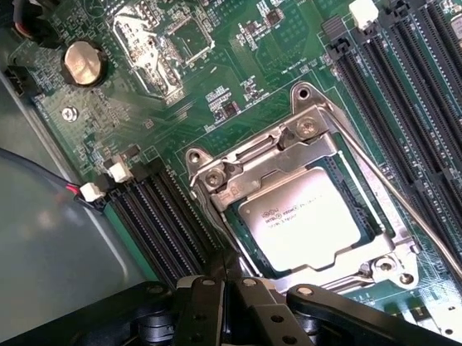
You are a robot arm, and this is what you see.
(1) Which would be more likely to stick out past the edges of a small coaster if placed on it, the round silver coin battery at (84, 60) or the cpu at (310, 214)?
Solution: The cpu
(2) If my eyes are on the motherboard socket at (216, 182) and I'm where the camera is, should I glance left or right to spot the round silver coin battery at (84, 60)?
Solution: Left
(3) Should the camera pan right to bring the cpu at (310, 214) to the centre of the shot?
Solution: Yes
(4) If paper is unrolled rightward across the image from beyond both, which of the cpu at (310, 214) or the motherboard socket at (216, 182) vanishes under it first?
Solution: The motherboard socket
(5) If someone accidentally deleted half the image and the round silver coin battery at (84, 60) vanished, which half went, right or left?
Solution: Left
